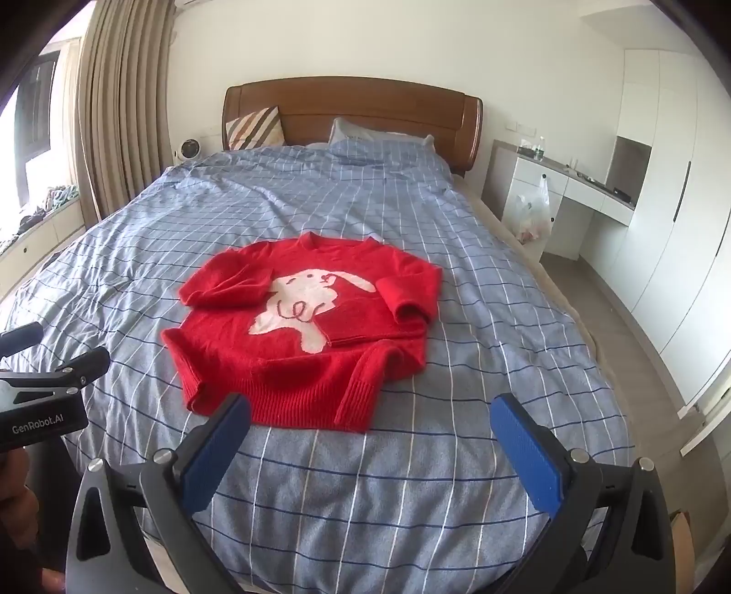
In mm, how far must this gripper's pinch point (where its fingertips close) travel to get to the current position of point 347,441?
163

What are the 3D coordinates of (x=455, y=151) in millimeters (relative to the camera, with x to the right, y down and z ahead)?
(577, -1092, 1600)

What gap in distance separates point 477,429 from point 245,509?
263 mm

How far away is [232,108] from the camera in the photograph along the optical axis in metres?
1.440

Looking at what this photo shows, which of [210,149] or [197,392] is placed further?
[210,149]

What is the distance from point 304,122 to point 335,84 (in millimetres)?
335

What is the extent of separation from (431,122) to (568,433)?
6.130 ft

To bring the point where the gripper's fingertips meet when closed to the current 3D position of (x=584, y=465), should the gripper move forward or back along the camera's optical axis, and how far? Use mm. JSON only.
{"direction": "back", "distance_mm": 72}

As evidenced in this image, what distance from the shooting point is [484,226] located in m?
0.778

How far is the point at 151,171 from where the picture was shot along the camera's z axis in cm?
163.7

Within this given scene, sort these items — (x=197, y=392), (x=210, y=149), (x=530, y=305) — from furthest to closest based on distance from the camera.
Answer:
(x=210, y=149), (x=530, y=305), (x=197, y=392)

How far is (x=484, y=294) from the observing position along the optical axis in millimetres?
485

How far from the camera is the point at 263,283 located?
0.437m

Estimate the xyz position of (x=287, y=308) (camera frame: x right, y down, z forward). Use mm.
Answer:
(-120, -8, 401)

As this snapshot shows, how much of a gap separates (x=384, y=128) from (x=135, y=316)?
1743 mm

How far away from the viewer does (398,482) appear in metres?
0.241

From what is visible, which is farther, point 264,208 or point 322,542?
point 264,208

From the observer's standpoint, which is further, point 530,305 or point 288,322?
point 530,305

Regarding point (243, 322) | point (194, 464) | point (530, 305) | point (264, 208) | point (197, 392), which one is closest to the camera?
point (194, 464)

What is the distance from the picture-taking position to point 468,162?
162.2cm

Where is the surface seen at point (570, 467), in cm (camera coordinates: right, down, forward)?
(6.0, 4.6, 5.9)

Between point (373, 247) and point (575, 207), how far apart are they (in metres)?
2.302

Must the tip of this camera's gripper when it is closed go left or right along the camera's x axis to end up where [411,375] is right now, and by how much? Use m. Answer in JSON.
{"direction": "right", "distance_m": 0.050}

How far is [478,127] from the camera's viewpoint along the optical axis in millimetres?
1471

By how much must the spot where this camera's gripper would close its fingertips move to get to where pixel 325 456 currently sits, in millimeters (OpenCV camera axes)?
(-44, 103, 120)

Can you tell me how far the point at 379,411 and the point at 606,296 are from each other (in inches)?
93.89

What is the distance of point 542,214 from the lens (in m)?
1.443
